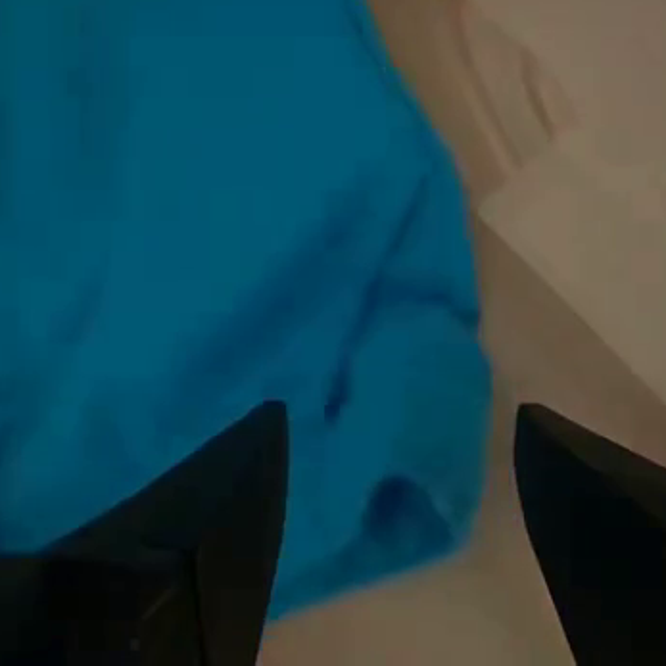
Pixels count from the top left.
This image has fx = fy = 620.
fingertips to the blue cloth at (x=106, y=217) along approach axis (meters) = 0.12
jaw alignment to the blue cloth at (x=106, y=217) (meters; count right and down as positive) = [-0.10, -0.02]
